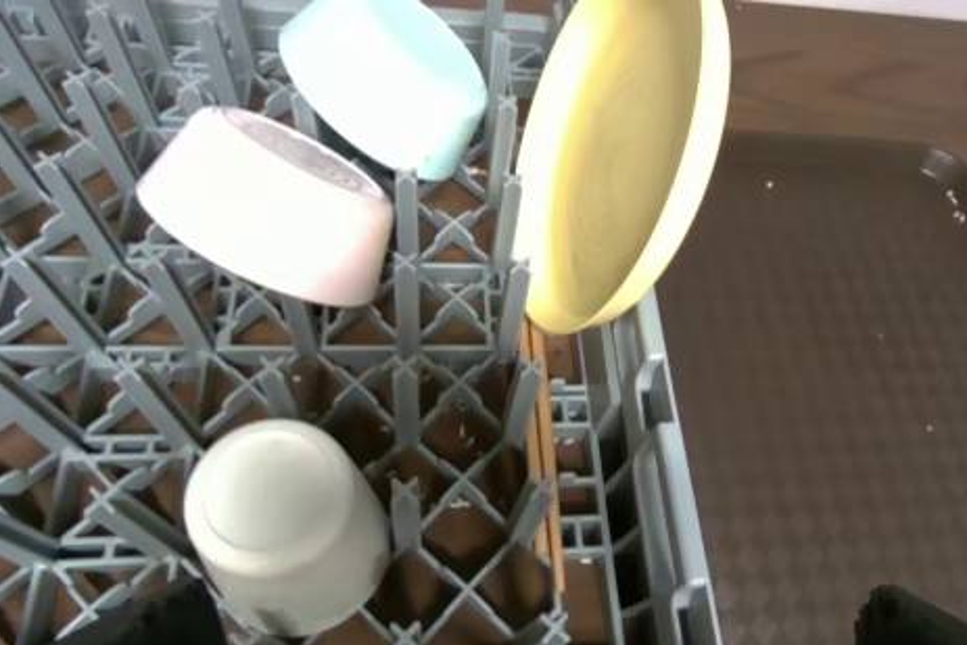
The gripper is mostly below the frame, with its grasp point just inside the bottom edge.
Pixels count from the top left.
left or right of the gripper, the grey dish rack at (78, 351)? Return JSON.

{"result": "left"}

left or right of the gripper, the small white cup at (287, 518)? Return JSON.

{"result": "left"}

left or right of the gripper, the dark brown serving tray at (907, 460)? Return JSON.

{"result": "right"}

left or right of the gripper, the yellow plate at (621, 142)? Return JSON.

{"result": "right"}

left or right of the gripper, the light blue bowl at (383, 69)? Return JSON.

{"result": "left"}

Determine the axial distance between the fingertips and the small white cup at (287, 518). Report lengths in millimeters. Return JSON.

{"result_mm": 115}

